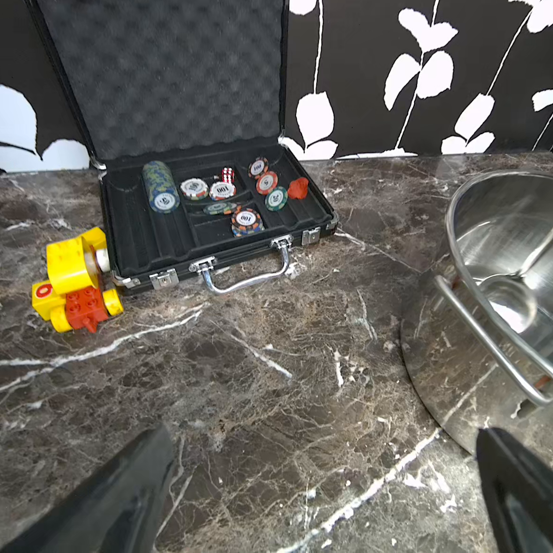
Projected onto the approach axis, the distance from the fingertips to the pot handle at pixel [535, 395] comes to 3.4 inches.
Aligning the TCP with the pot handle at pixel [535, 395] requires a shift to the right.
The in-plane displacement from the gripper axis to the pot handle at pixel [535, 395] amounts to 5.6 inches to the right and 3.1 inches down.
